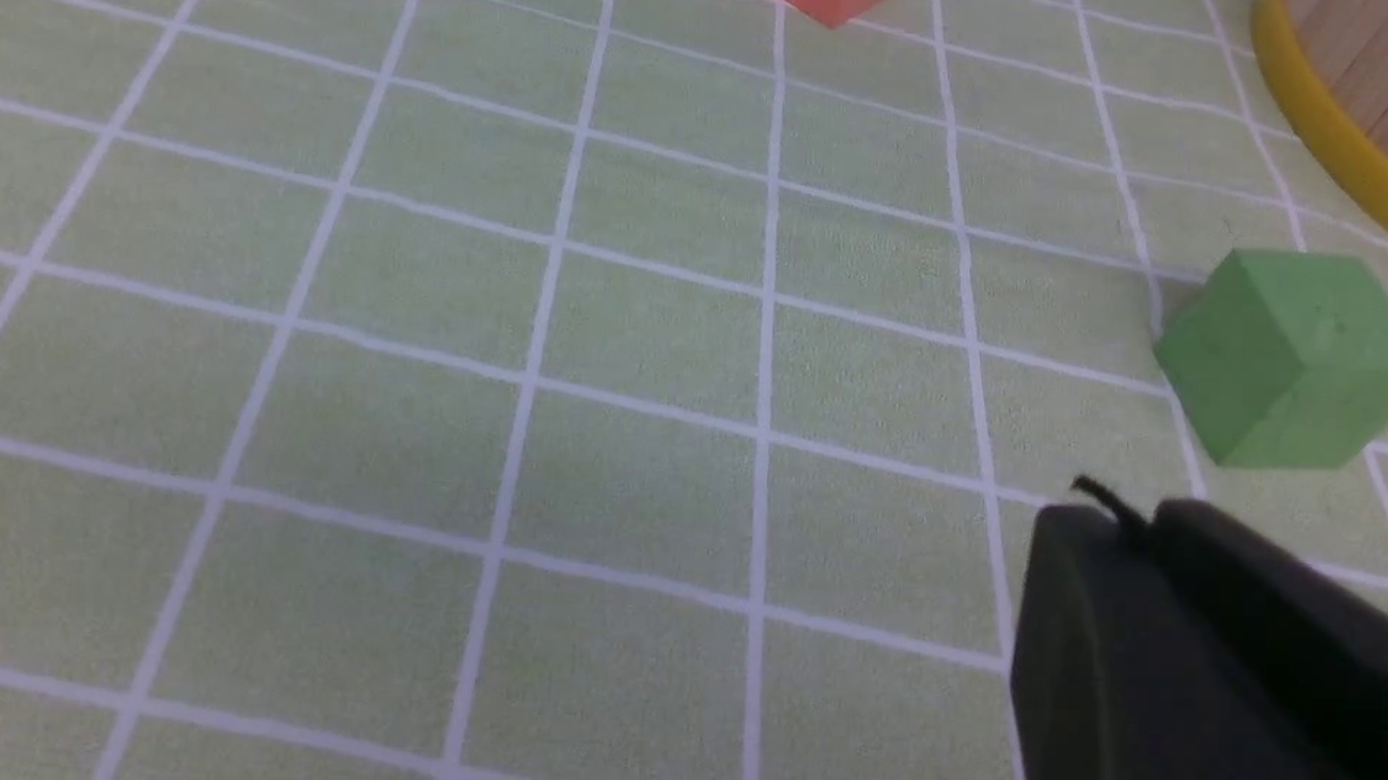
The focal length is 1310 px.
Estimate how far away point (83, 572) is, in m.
0.205
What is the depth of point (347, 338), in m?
0.250
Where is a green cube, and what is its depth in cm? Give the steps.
Location: (1296, 356)
Edges: (1198, 438), (1378, 278)
Size in pixels = sqrt((1378 - 1198)^2 + (438 - 278)^2) = 241 px
True size: about 5.2 cm
Depth = focal length * true size / size in pixels = 1310 * 5.2 / 241 = 28.3 cm
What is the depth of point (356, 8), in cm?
32.2
